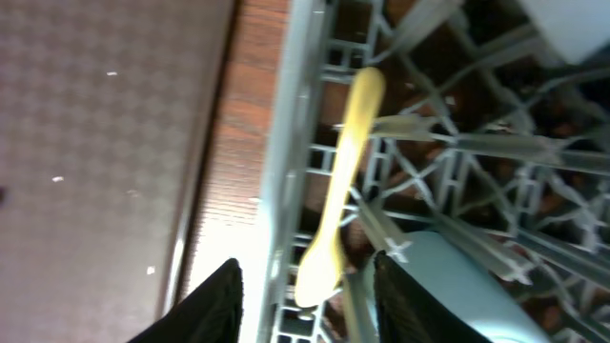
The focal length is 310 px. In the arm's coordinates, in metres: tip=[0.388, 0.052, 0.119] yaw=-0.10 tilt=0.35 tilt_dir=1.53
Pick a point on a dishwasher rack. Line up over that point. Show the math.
Dishwasher rack: at (538, 238)
Where the gripper would land: (306, 205)
Offset right in the picture ≈ 0.142 m
Offset up in the picture ≈ -0.014 m
Picture right, in the arm's axes = (cos(yaw), sin(yaw)) = (cos(-0.10), sin(-0.10)) = (0.995, -0.100)
Picture up, in the arm's axes = (-sin(yaw), cos(yaw)) = (0.100, 0.995)
Move = offset right × picture right + offset up × picture up = 0.142 × (0.995, -0.100) + (-0.014) × (0.100, 0.995) = (0.140, -0.028) m
Goal = tip + move = (0.388, 0.052) + (0.140, -0.028) = (0.528, 0.024) m
Distance to move = √(0.140² + (-0.028)²) = 0.143 m
Already lined up (within 0.02 m)? 0.143 ≥ 0.02, so no
